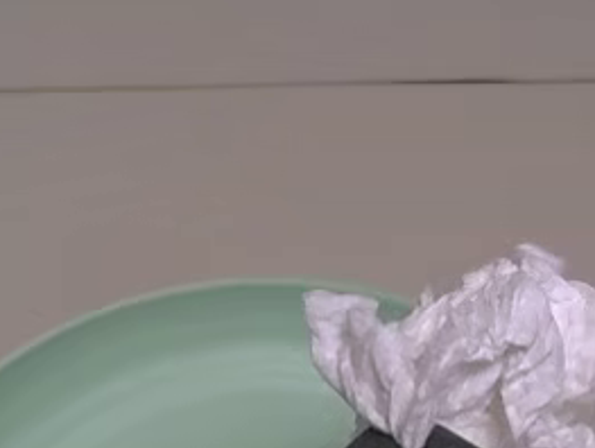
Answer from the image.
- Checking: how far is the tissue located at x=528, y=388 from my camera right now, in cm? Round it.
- ~12 centimetres.
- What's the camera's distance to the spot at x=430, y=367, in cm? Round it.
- ~12 centimetres.
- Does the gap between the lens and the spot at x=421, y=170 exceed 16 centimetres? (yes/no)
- Yes.
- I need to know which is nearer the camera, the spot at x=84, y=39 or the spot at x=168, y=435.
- The spot at x=168, y=435.
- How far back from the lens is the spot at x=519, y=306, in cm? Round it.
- ~12 centimetres.
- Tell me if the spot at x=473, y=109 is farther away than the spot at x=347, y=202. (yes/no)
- Yes.
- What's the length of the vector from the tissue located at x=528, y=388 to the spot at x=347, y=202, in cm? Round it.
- ~22 centimetres.
